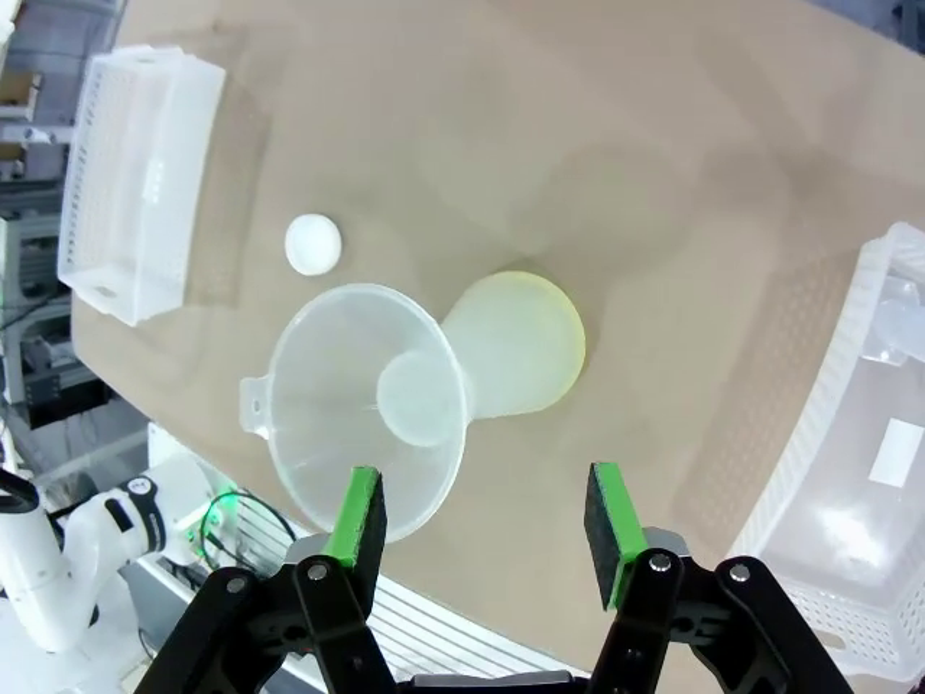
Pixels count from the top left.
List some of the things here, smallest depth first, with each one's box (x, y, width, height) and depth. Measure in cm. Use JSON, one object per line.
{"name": "white plastic basket", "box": [730, 223, 195, 459], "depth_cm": 31.7}
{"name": "white round cap", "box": [285, 214, 58, 62], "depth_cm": 43.8}
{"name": "white plastic basket", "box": [58, 46, 166, 279], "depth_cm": 51.4}

